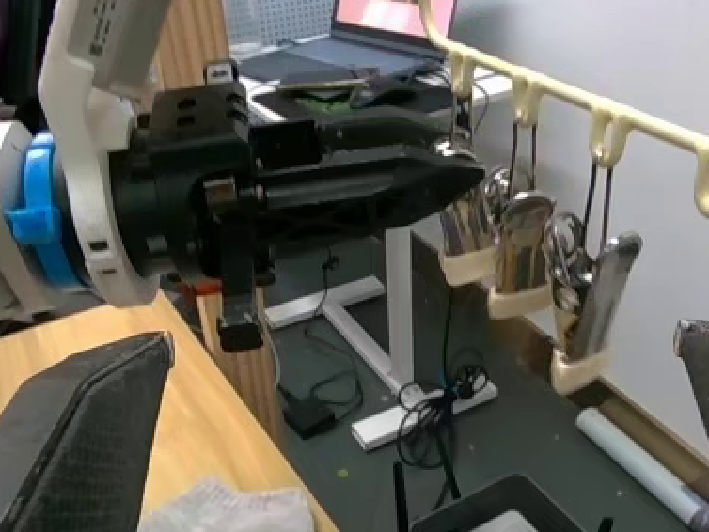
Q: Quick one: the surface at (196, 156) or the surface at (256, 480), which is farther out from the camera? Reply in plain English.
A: The surface at (256, 480), by depth.
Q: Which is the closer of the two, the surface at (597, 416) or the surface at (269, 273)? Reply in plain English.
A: That's the surface at (269, 273).
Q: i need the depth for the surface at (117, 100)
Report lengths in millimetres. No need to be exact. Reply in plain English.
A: Roughly 204 mm from the viewpoint.
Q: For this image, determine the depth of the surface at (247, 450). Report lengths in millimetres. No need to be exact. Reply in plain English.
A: 451 mm, roughly.
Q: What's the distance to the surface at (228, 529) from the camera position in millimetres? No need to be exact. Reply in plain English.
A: It's 386 mm away.
